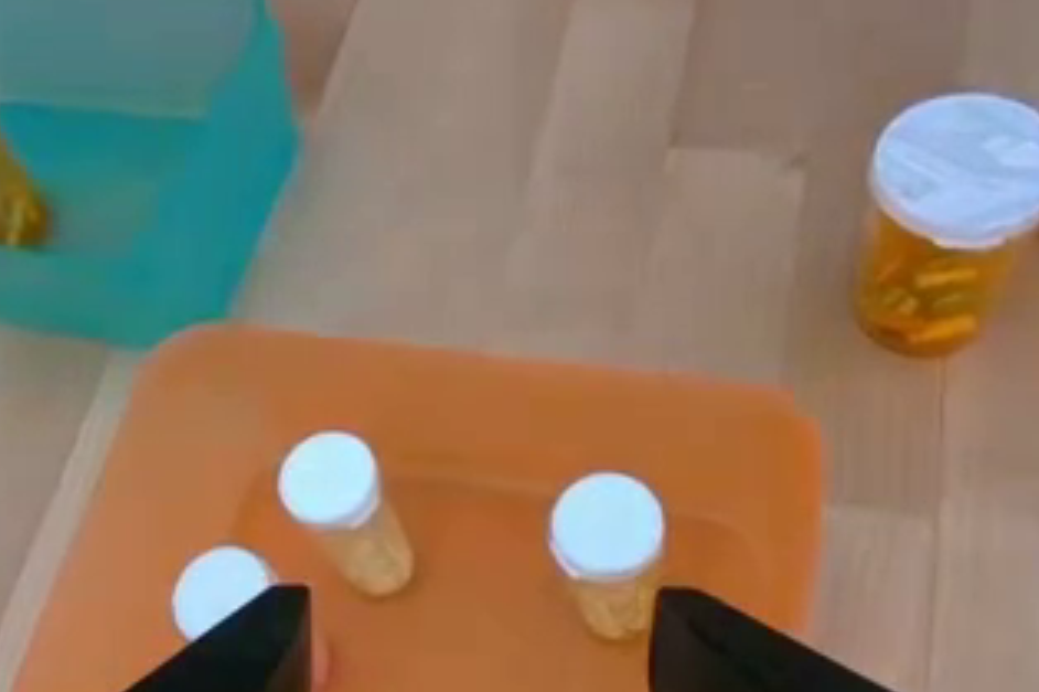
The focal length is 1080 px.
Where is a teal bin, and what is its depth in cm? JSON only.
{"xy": [117, 61], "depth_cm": 43.6}
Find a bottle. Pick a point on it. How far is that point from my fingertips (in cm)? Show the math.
Where the fingertips would meet: at (479, 655), depth ≈ 11.0 cm
Bottle: at (971, 157), depth ≈ 27.8 cm
Ahead = object depth − fingertip depth = 27.8 − 11.0 = 16.8 cm
Right of the fingertips ≈ 14.5 cm
Down from the fingertips ≈ -10.0 cm
Straight-line distance = √(ahead² + right² + down²) = √(16.8² + 14.5² + (-10.0)²) = 24.3 cm
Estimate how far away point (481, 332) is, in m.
0.372
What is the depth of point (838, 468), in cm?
32.0
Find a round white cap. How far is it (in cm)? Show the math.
Location: (610, 511)
Edge pixels: (550, 526), (663, 526)
Size in the image = 663 − 550 = 113 px
Physical size ≈ 2.7 cm
Depth = focal length × physical size / size in the image = 1080 × 2.7 / 113 = 25.8 cm
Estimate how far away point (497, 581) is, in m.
0.329
